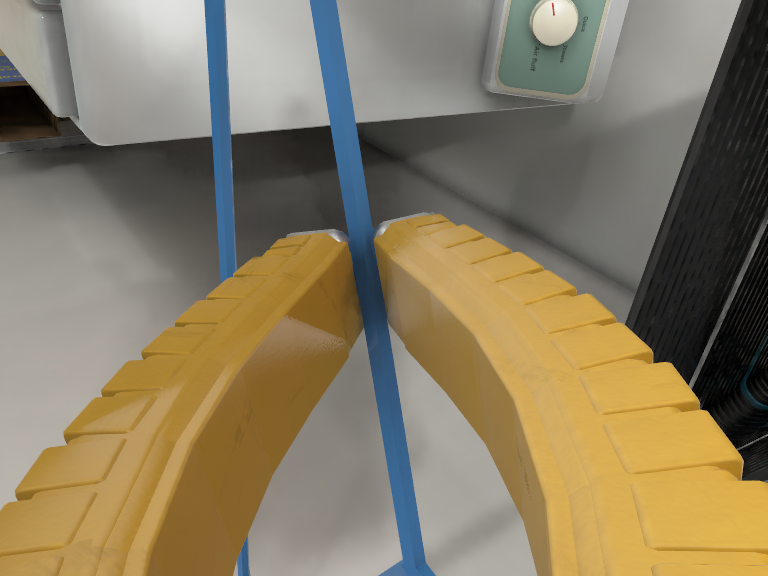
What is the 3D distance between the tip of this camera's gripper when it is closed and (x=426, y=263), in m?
0.036

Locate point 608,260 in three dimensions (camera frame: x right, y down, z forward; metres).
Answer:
(0.379, -0.046, 1.065)

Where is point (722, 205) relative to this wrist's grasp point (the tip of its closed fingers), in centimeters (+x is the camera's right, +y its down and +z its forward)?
(22.7, -5.1, 24.8)

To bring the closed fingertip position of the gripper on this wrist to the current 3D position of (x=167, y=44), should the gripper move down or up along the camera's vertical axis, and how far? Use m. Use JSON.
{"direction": "up", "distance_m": 0.234}

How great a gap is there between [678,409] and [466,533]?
573 millimetres

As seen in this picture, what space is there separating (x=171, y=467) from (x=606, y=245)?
1057 mm

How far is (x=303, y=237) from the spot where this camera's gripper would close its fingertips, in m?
0.021

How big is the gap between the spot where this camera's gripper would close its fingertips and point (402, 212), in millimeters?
1064

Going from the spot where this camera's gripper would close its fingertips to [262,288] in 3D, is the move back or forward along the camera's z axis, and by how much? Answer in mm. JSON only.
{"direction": "back", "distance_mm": 33}

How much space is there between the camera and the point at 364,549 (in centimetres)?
58.3

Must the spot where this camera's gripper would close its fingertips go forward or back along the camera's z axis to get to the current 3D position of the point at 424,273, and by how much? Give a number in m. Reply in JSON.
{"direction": "back", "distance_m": 0.035}

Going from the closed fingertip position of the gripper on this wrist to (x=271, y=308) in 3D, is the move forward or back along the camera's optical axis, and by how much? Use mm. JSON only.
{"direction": "back", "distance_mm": 39}

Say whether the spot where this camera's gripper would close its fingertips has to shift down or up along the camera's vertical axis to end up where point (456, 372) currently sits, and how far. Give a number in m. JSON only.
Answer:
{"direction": "down", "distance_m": 0.020}

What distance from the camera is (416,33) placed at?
753 millimetres

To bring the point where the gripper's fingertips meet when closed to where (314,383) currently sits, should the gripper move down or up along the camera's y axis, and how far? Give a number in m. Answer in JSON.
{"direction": "down", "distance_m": 0.025}

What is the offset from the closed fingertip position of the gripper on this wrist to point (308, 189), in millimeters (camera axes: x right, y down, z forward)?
(-148, -195, 1105)

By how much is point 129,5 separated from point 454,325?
0.592 m

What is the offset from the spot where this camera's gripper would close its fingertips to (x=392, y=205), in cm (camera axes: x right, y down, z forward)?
(2.1, -16.0, 107.7)

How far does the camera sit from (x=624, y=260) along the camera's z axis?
3.411 feet

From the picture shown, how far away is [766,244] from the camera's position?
503mm
